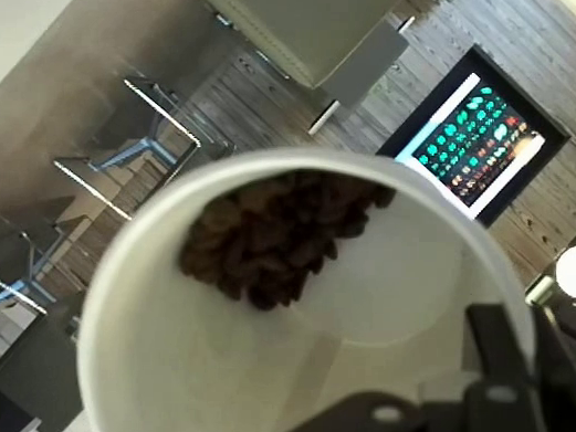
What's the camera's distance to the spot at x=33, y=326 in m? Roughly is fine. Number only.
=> 3.9
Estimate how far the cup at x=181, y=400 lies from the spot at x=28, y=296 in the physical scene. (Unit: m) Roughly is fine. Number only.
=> 4.3
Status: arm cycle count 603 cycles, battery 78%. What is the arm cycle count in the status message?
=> The arm cycle count is 603 cycles.
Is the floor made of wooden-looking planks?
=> Yes, the floor has a wooden plank look.
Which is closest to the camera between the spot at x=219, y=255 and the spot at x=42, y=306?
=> spot at x=219, y=255
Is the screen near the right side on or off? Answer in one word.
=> On
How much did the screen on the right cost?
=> The photo can't show what the screen cost.
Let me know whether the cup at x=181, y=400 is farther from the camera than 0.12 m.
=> yes
